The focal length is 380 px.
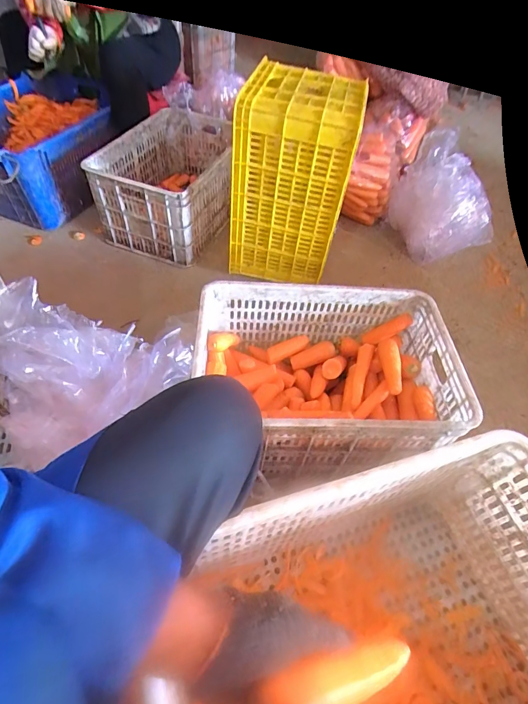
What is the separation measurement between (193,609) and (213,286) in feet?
2.138

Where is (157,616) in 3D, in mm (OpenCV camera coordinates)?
(-77, 192, 279)

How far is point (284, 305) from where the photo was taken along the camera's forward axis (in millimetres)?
896

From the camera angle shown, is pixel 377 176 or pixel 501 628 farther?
pixel 377 176

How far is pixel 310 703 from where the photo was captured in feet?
0.934

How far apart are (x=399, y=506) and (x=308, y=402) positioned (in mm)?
293

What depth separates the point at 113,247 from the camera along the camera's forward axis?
4.291 feet

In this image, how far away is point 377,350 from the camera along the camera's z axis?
2.935ft

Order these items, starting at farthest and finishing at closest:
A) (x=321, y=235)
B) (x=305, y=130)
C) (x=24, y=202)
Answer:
(x=24, y=202) → (x=321, y=235) → (x=305, y=130)

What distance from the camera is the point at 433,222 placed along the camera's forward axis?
1.343m

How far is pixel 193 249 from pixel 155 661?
113.2cm

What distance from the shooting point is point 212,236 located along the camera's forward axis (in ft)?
4.420

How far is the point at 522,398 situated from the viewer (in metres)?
1.092

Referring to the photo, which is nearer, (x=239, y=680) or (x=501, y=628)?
(x=239, y=680)

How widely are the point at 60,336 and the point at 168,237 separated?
0.640 metres

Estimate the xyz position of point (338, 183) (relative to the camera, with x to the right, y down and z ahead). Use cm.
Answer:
(19.1, -43.4, 98.9)

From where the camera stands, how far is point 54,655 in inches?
9.05

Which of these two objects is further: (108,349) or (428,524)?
(428,524)

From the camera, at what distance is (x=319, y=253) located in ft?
3.758

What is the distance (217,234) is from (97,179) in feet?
1.374

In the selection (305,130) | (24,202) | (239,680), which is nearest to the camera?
(239,680)

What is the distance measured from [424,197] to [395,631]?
1.286 metres

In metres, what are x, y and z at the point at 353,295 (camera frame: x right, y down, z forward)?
(0.206, -0.129, 0.881)
